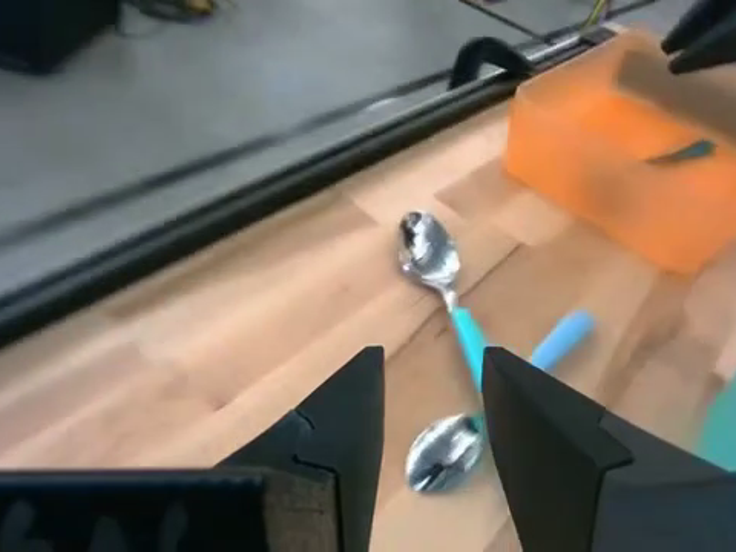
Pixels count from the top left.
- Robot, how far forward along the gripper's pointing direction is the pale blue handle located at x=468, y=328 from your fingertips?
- Around 16.3cm forward.
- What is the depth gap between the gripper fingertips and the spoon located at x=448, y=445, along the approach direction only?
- Around 10.6cm forward.
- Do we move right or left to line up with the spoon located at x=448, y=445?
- Pretty sure it's right.
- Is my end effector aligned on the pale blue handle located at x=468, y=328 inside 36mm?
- No.
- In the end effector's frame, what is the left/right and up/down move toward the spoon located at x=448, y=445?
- Shift 1.9cm right and 10.4cm down.
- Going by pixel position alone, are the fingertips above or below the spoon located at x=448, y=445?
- The fingertips appear above the spoon located at x=448, y=445 in the photo.
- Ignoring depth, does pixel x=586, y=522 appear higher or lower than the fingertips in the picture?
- In the picture, pixel x=586, y=522 appears lower than the fingertips.
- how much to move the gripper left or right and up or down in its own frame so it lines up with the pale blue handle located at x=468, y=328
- The gripper should go 3.5cm right and 6.8cm down.
